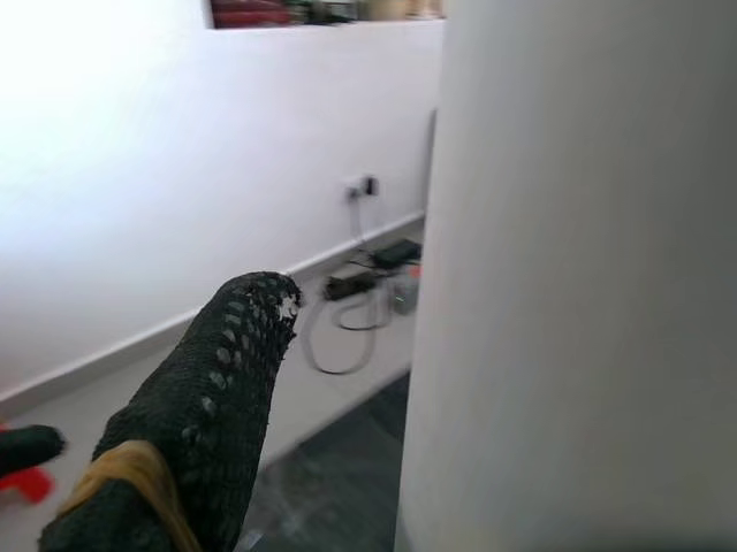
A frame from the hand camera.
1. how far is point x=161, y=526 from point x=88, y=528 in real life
0.9 inches
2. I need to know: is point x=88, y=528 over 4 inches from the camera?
Yes
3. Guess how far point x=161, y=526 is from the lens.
5.9 inches
